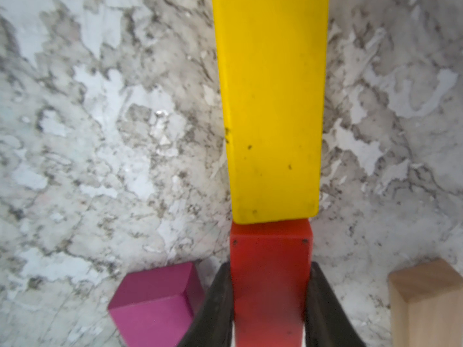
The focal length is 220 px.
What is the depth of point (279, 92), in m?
0.061
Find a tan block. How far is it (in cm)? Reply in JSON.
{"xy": [429, 290], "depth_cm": 9.8}
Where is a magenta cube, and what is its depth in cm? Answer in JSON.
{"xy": [155, 305], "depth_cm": 8.2}
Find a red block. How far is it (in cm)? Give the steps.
Position in the image: (269, 248)
Endpoints: (232, 284), (307, 284)
Apparent span = 307 − 232 = 75 px
Physical span ≈ 2.7 cm
Distance = focal length × physical span ÷ apparent span = 220 × 2.7 ÷ 75 = 7.9 cm
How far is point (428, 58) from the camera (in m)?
0.077
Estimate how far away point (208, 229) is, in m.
0.091
